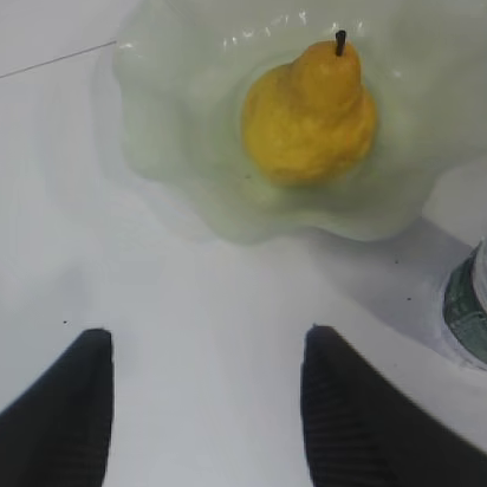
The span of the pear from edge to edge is 7.2 cm.
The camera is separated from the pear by 30.0 cm.
